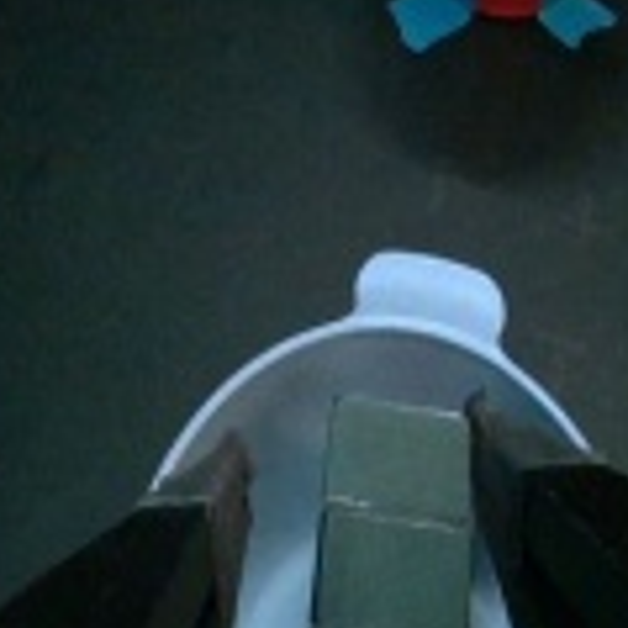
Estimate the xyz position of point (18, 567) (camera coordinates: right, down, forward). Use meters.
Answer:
(-0.089, 0.058, 0.252)

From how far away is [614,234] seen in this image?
290 millimetres

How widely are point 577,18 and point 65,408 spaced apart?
228mm

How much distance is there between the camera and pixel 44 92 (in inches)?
13.10

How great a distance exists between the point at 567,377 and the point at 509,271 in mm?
36

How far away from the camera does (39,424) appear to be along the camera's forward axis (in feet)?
0.890

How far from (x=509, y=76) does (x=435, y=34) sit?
0.033 meters

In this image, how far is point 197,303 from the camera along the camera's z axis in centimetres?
28.7

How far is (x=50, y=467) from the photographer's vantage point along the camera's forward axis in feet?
0.868

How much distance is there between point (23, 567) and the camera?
0.252 meters

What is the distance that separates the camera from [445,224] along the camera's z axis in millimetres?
296

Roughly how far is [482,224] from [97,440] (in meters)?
0.143

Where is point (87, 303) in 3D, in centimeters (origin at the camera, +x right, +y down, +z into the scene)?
(-7.8, -0.3, 29.0)

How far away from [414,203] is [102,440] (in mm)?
125

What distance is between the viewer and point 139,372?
27.7cm

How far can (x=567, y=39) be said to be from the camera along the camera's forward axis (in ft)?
1.080

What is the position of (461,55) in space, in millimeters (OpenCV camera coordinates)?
(59, -78, 330)

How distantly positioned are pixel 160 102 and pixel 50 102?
4.4 cm
